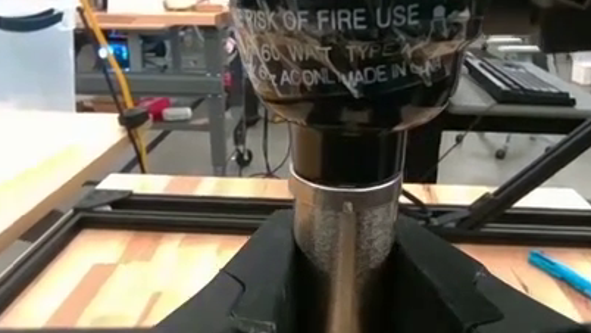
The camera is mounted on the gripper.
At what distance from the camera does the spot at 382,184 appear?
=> Looks like 8.2 cm.
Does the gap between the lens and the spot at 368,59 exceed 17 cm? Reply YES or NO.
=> NO.
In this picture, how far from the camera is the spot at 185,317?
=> Somewhere near 6.1 cm.
